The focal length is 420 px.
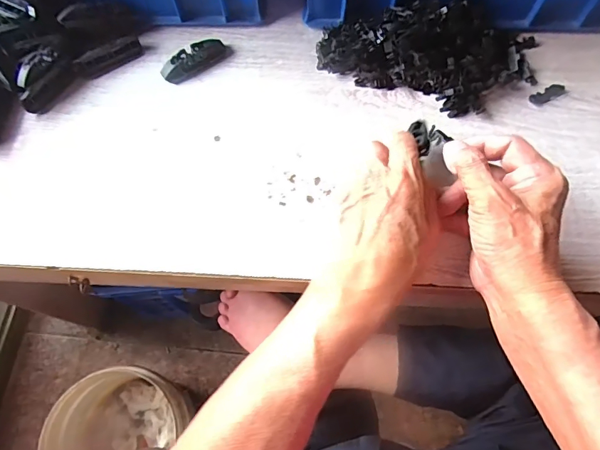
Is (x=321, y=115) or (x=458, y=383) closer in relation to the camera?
(x=321, y=115)

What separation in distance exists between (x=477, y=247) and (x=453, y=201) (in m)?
0.06

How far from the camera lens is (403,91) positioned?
430 mm

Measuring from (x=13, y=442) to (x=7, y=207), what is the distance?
0.93m

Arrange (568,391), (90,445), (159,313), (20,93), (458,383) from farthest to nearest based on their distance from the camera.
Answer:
(159,313), (90,445), (458,383), (20,93), (568,391)

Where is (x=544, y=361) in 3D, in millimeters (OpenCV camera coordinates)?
(160, 89, 278)

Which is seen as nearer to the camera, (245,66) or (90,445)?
(245,66)

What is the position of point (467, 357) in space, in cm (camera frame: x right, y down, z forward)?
(19.2, 15.3, 48.5)

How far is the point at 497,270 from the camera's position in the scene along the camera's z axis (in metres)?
0.29

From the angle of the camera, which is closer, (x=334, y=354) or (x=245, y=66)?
(x=334, y=354)

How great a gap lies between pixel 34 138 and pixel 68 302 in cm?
58.5

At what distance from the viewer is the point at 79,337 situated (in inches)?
43.39

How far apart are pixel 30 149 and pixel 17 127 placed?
1.14 inches

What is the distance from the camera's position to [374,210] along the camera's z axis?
0.31 metres

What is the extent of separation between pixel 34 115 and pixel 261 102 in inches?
9.17

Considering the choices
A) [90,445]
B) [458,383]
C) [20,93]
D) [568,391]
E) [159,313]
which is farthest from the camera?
[159,313]

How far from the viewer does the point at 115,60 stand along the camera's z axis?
17.26 inches

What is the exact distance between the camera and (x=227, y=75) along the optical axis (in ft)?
1.44

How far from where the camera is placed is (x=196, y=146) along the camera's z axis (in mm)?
410

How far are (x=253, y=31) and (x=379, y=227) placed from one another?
0.932 feet

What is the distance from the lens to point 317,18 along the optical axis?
448mm

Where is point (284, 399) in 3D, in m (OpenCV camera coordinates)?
(-0.011, 0.119, 0.283)

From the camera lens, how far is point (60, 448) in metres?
0.83
